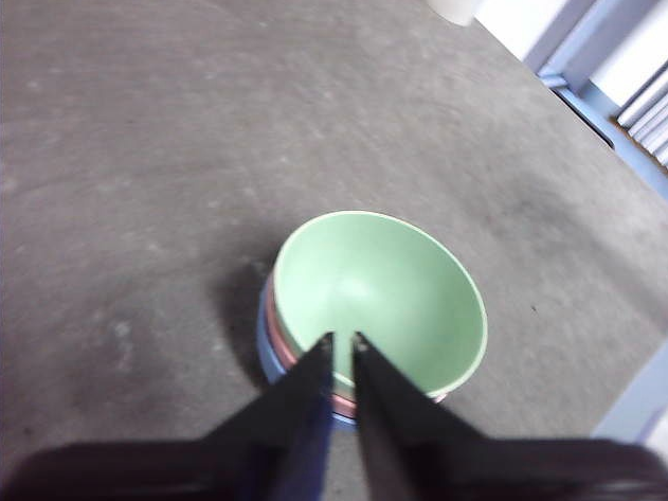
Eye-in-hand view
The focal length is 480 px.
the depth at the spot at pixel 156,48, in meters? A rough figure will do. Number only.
0.57
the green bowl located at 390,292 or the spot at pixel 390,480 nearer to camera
spot at pixel 390,480
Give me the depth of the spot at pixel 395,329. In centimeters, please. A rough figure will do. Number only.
39
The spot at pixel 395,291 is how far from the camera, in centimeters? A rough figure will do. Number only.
40
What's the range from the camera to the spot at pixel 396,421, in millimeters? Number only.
84
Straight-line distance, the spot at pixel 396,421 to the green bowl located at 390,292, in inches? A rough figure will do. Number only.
13
